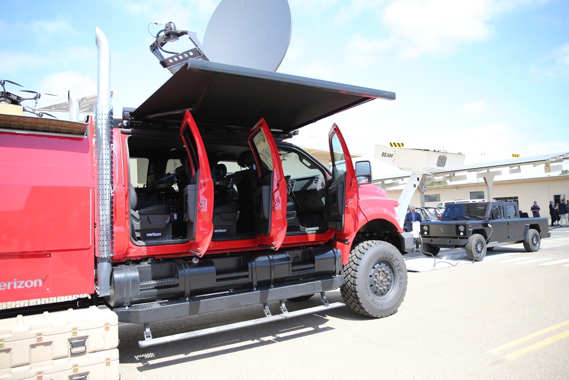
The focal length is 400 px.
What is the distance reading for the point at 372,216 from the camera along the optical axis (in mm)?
5637

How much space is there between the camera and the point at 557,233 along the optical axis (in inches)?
775

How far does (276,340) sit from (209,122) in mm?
2864

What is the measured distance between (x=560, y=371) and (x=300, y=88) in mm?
3637

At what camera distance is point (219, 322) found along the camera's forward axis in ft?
18.2

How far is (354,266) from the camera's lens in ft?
17.5

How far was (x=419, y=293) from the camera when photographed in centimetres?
701

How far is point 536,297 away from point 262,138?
16.8 ft

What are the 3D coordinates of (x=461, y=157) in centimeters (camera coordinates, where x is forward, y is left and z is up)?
(1270, -557, 102)

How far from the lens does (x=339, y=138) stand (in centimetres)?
524

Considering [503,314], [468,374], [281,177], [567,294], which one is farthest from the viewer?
[567,294]

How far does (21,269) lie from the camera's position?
3330 millimetres

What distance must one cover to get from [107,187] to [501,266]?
9500 mm

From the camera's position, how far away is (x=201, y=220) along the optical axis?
4031 mm

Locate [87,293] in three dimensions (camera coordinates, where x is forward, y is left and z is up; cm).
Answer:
(368, 180, -94)

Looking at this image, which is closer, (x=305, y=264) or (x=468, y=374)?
(x=468, y=374)

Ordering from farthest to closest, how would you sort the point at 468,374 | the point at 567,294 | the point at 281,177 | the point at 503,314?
the point at 567,294 → the point at 503,314 → the point at 281,177 → the point at 468,374

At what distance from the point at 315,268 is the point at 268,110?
2085 mm

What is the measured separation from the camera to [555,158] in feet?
57.2

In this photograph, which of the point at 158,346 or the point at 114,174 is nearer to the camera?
the point at 114,174

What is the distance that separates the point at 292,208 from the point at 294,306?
5.79 feet

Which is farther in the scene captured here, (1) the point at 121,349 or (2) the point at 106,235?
(1) the point at 121,349

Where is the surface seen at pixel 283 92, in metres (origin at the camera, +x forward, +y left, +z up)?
(4.53, 0.02, 1.10)
